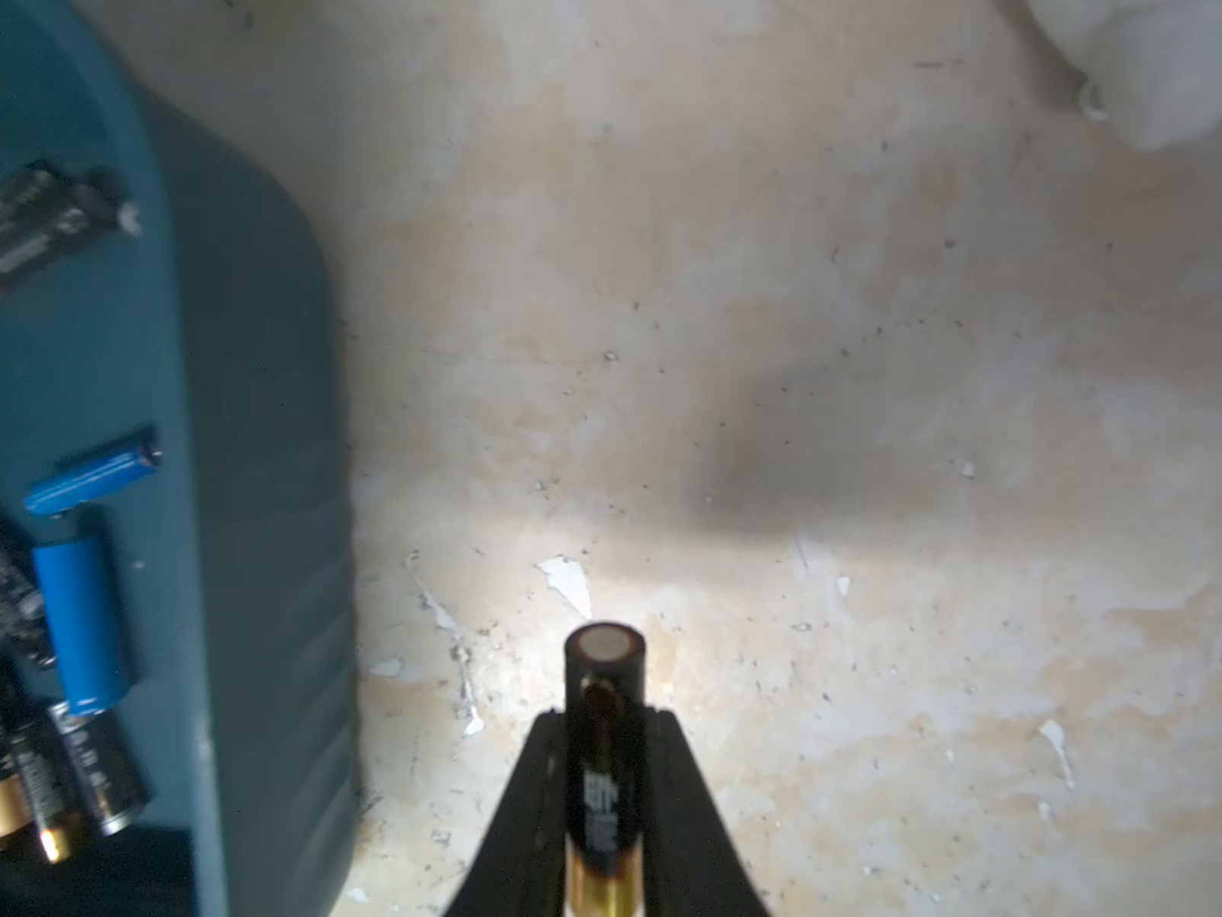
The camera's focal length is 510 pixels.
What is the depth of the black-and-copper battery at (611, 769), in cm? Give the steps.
Real span ≈ 1.1 cm
Endpoints: (566, 769), (643, 769)
Span in the image = 643 − 566 = 77 px
Depth = focal length × real span / span in the image = 510 × 1.1 / 77 = 7.3 cm
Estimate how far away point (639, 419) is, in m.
0.14
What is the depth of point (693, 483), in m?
0.15
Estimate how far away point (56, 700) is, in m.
0.17
